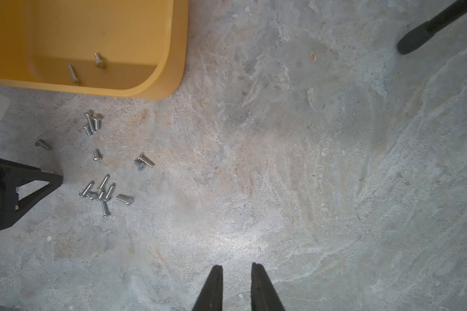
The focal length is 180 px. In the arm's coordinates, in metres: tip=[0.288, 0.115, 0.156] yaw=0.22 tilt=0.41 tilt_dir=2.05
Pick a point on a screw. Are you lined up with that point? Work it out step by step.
Screw: pixel (40, 143)
Going straight down, the gripper lands at: (250, 203)
Error right in the image: about -0.302 m
Error up in the image: about 0.075 m
Image right, in the arm's axes = (cos(yaw), sin(yaw)) = (cos(0.22), sin(0.22)) = (0.976, 0.218)
Image up, in the arm's axes = (-sin(yaw), cos(yaw)) = (-0.218, 0.976)
Move = error right * image right + error up * image up = -0.302 * (0.976, 0.218) + 0.075 * (-0.218, 0.976) = (-0.311, 0.007) m
New position = tip + move = (0.288, 0.115) + (-0.311, 0.007) = (-0.023, 0.122) m
Distance to move = sqrt((-0.311)^2 + 0.007^2) = 0.311 m
Lined up (within 0.02 m)? 0.311 >= 0.02, so no
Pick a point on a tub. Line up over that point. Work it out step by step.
Tub: pixel (44, 35)
Going straight down, the gripper lands at: (250, 203)
Error right in the image: about -0.276 m
Error up in the image: about 0.208 m
Image right, in the arm's axes = (cos(yaw), sin(yaw)) = (cos(0.22), sin(0.22)) = (0.976, 0.218)
Image up, in the arm's axes = (-sin(yaw), cos(yaw)) = (-0.218, 0.976)
Move = error right * image right + error up * image up = -0.276 * (0.976, 0.218) + 0.208 * (-0.218, 0.976) = (-0.315, 0.143) m
New position = tip + move = (0.288, 0.115) + (-0.315, 0.143) = (-0.027, 0.258) m
Distance to move = sqrt((-0.315)^2 + 0.143^2) = 0.346 m
Lined up before moving (within 0.02 m)? 0.346 >= 0.02, so no
